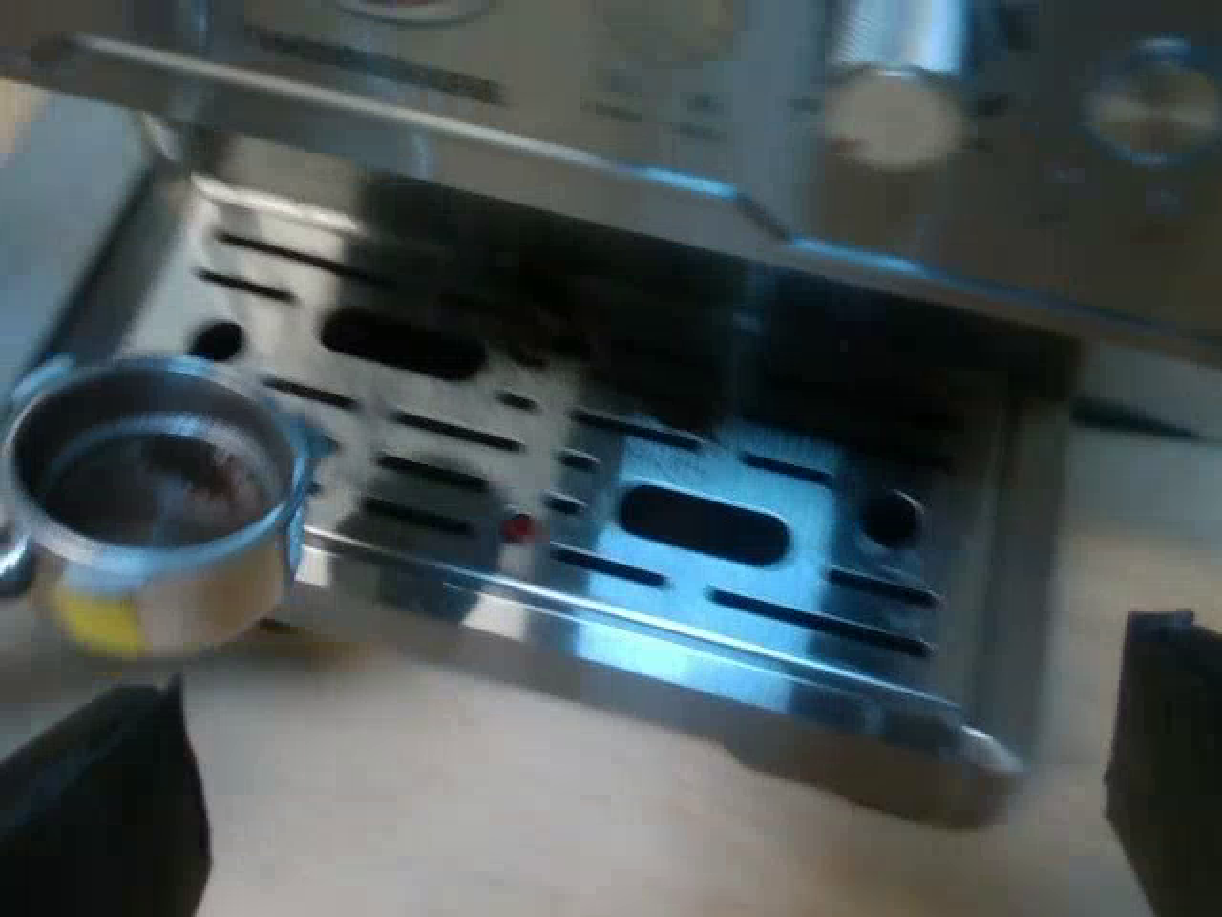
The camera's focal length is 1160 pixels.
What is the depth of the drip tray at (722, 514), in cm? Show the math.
Actual span: about 30.5 cm
Edge pixels: (78, 312), (995, 602)
Span in pixels = sqrt((995 - 78)^2 + (602 - 312)^2) = 962 px
Depth = focal length * actual span / span in pixels = 1160 * 30.5 / 962 = 36.8 cm
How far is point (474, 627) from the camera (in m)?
0.349
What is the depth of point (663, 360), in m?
0.384
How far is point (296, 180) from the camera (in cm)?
40.0
